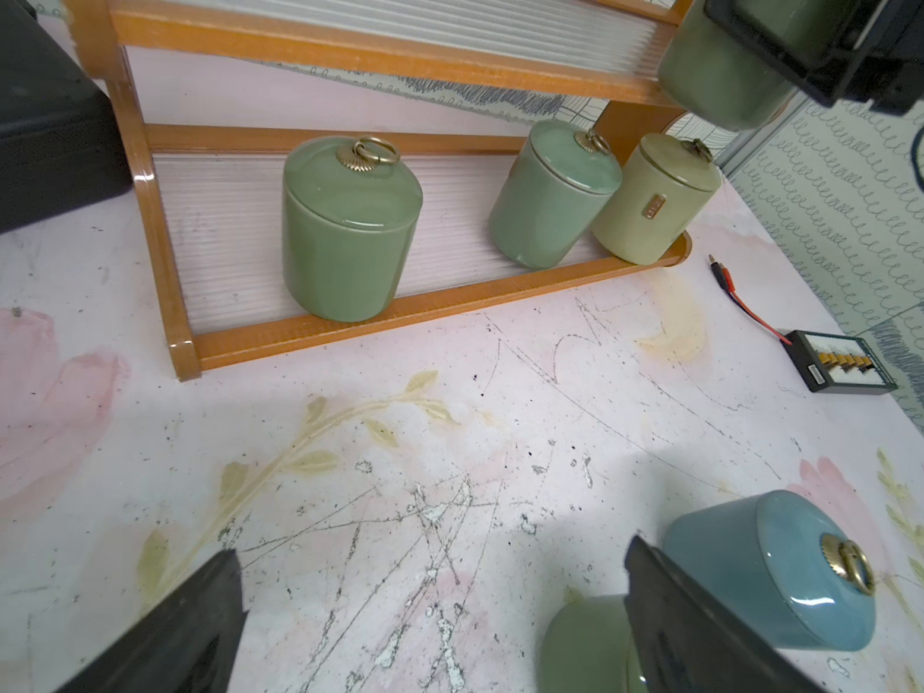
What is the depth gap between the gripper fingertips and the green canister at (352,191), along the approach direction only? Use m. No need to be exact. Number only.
0.15
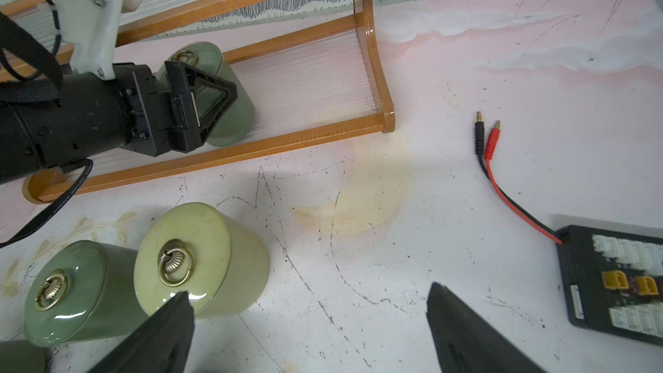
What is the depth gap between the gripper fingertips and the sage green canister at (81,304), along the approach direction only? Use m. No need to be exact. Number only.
0.06
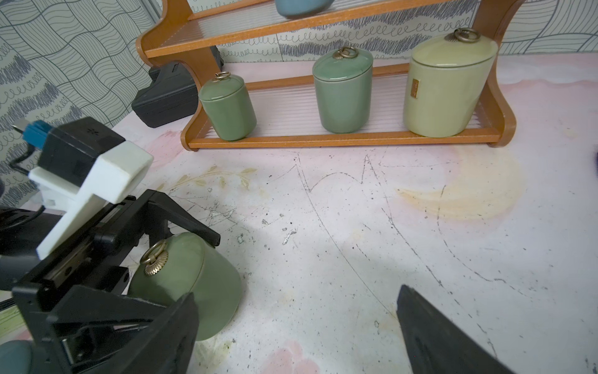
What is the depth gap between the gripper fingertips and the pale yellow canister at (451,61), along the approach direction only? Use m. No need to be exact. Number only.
0.18
